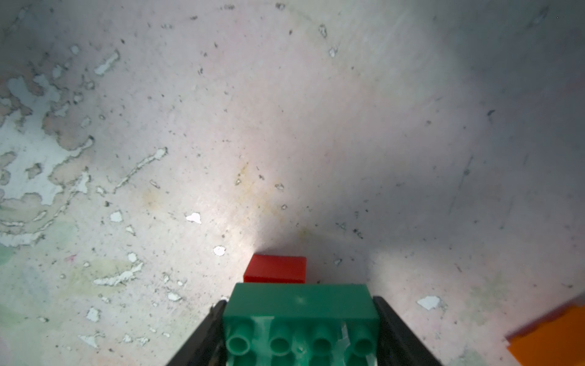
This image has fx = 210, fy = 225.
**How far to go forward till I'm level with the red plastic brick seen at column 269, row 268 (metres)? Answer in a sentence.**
The red plastic brick seen at column 269, row 268 lies ahead of the gripper tips, along the gripper axis, by 0.018 m.

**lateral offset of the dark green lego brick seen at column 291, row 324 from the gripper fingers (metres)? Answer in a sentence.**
Compared with the fingertips, the dark green lego brick seen at column 291, row 324 sits off to the side by 0.002 m to the left.

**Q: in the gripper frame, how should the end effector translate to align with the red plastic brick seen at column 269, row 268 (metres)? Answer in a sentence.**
The lateral and vertical move bringing the gripper in line with the red plastic brick seen at column 269, row 268 is 0.014 m to the left and 0.003 m up.

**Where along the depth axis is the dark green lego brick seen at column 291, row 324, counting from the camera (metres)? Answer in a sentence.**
From the look of it, the dark green lego brick seen at column 291, row 324 is 0.076 m from the camera.

